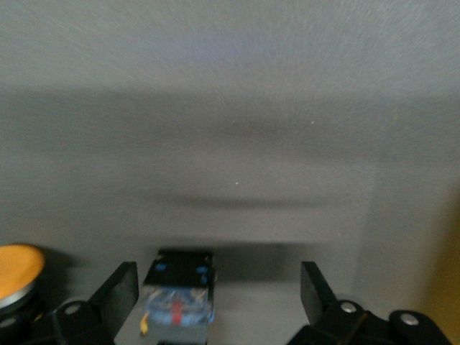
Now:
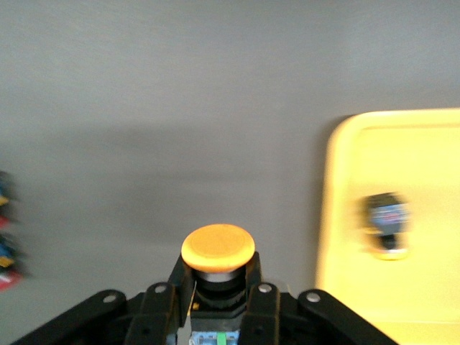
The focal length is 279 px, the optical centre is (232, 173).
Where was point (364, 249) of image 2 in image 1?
out of view
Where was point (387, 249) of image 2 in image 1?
out of view
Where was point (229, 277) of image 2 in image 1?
moved
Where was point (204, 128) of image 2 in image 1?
[221, 155]
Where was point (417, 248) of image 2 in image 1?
out of view
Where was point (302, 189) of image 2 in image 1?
[413, 285]
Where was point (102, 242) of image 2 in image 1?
out of view
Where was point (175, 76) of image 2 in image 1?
[157, 21]
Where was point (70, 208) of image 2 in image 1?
out of view
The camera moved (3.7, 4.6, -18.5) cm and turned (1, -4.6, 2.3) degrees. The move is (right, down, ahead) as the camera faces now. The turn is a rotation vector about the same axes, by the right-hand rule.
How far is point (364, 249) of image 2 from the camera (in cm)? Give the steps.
Match in image 1: out of view, so can't triangulate
Depth: about 36.0 cm
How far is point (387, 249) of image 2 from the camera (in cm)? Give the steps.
Match in image 1: out of view, so can't triangulate
Depth: about 32.2 cm
